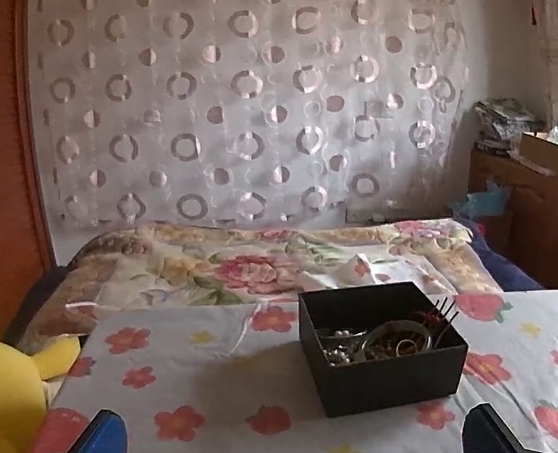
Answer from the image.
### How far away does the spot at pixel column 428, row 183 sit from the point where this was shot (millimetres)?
2256

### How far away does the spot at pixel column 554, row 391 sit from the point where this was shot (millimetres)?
324

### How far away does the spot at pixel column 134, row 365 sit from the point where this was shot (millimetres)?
395

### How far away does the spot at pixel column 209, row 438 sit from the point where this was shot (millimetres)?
302

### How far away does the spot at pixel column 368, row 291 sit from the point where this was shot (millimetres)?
428

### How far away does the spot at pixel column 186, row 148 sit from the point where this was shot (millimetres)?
2093

